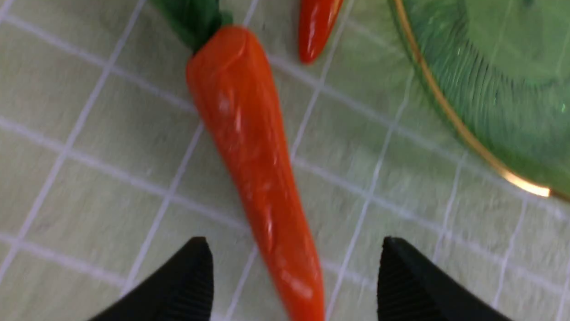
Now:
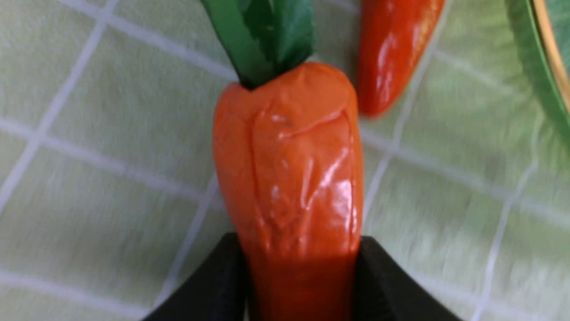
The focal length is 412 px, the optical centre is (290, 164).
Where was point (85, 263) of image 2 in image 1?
[131, 153]
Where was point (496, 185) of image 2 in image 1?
[383, 119]
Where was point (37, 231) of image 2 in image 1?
[102, 132]
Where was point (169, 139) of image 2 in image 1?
[181, 81]
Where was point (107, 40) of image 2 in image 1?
[144, 21]
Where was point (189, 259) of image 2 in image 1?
[193, 154]
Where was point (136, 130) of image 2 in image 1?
[161, 75]
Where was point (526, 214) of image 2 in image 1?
[402, 137]
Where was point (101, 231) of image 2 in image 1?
[140, 134]
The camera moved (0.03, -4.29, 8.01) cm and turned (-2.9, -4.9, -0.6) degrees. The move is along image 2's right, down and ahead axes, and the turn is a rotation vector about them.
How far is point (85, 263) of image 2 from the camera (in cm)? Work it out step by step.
Same point in image 1: (131, 153)
Lens distortion: small
Without the rotation = (131, 153) rotated by (2.9, 4.9, 0.6) degrees = (170, 131)
Disparity in y = 131 - 263 = -132 px
Pixels from centre = 131 - 164 = -33 px
Depth = (focal length * move down - pixels from centre * move ahead) / disparity = (412 * (-4.29) - (-33) * 8.01) / (-132) = (-1767.48 - (-264.33)) / (-132) = -1503.15 / (-132) = 11.4 cm
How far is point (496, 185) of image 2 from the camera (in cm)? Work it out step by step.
Same point in image 1: (383, 119)
Lens distortion: small
Without the rotation = (383, 119) rotated by (2.9, 4.9, 0.6) degrees = (422, 98)
Disparity in y = 98 - 185 = -87 px
Pixels from centre = 98 - 164 = -66 px
Depth = (focal length * move down - pixels from centre * move ahead) / disparity = (412 * (-4.29) - (-66) * 8.01) / (-87) = (-1767.48 - (-528.66)) / (-87) = -1238.82 / (-87) = 14.2 cm
